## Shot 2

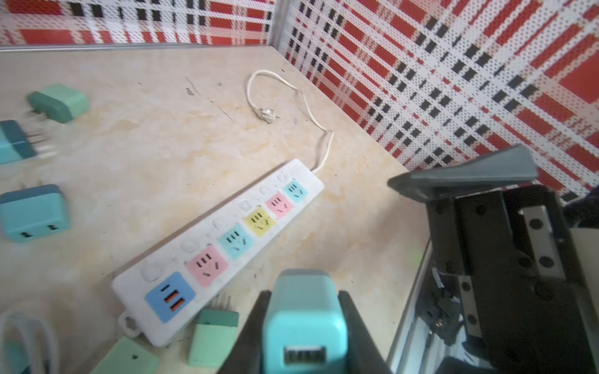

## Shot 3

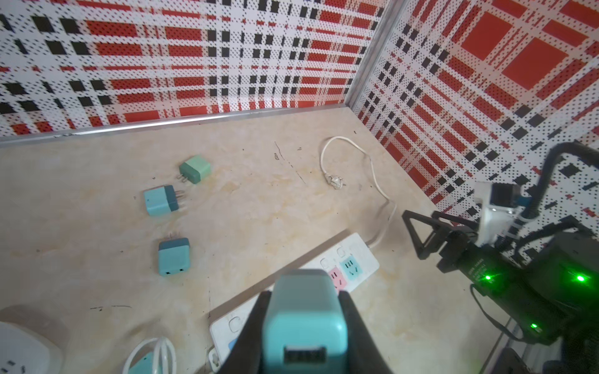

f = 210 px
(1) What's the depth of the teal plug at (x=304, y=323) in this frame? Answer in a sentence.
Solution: I'd say 2.4 inches.
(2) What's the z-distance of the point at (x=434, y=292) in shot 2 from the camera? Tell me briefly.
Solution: 14.5 inches from the camera.
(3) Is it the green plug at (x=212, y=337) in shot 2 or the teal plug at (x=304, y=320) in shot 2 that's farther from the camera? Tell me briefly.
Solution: The green plug, I'd say.
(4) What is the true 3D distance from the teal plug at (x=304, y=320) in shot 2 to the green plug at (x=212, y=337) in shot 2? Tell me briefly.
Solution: approx 8.0 inches
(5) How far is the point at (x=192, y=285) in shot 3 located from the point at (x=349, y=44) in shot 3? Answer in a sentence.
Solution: It comes to 28.4 inches.
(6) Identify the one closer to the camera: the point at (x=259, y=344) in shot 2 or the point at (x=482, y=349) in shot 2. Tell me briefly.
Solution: Looks like the point at (x=259, y=344) in shot 2.
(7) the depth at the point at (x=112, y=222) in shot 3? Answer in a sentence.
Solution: Its depth is about 13.8 inches.
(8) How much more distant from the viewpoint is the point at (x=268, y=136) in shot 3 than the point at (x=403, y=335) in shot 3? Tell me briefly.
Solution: 7.8 inches, approximately.
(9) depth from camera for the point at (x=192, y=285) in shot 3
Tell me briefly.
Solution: Approximately 13.0 inches.
